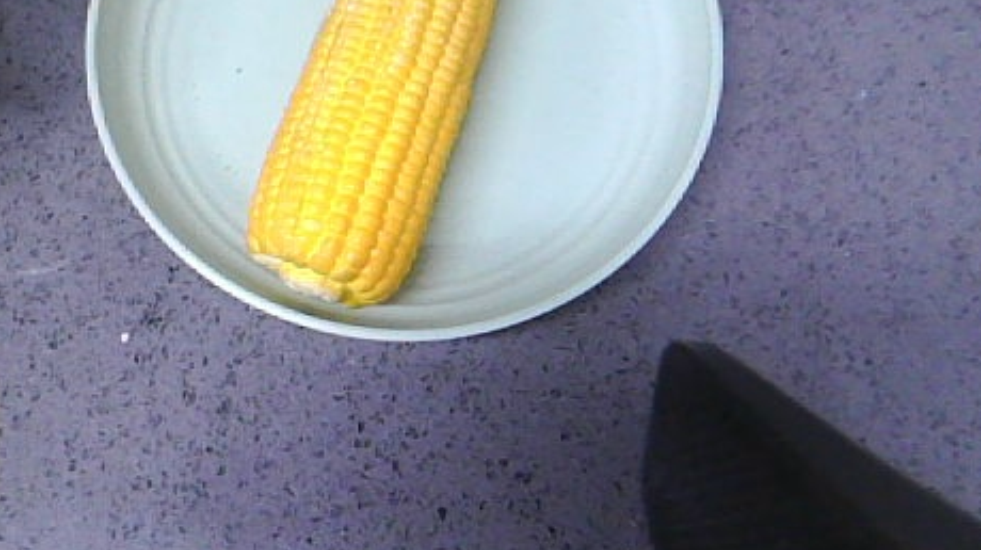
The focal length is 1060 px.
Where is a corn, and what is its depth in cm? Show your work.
Pixel: (342, 205)
Opposite edges: (332, 8), (478, 57)
Apparent span = √((478 - 332)² + (57 - 8)²) = 154 px
Actual span ≈ 4.5 cm
Depth = focal length × actual span / apparent span = 1060 × 4.5 / 154 = 31.0 cm
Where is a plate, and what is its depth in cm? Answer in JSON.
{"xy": [579, 152], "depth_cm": 33.5}
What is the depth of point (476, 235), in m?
0.329
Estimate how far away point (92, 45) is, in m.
0.333
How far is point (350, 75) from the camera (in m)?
0.302
